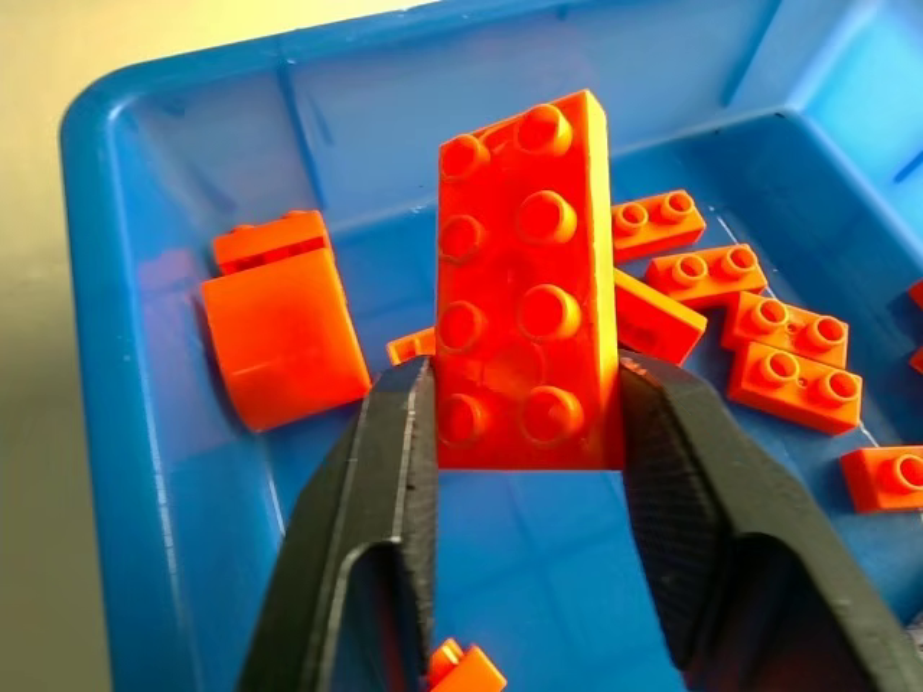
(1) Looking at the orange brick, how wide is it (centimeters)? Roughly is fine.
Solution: 3
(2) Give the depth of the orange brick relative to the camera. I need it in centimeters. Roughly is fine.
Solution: 9
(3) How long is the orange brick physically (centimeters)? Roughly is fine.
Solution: 6
